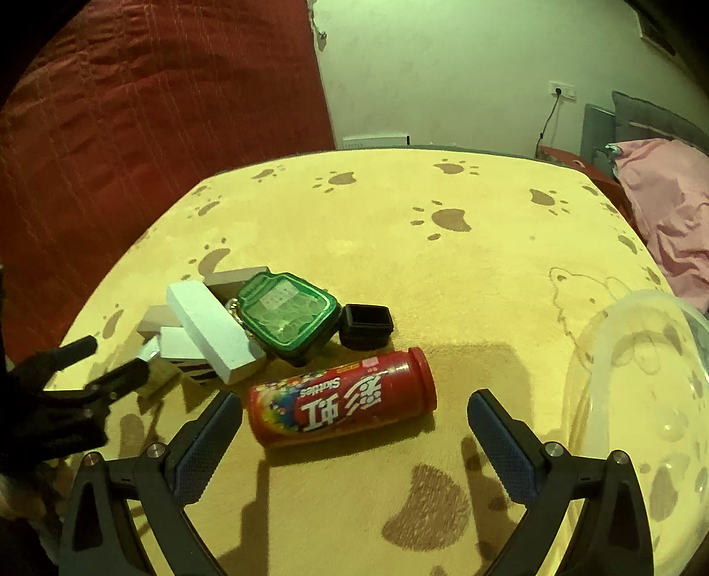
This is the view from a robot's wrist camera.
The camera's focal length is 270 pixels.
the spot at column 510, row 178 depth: 30.7 cm
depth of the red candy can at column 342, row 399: 11.6 cm
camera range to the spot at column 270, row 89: 80.1 cm
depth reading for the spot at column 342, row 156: 42.6 cm
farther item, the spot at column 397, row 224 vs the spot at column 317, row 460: the spot at column 397, row 224
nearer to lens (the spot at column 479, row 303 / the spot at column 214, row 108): the spot at column 479, row 303
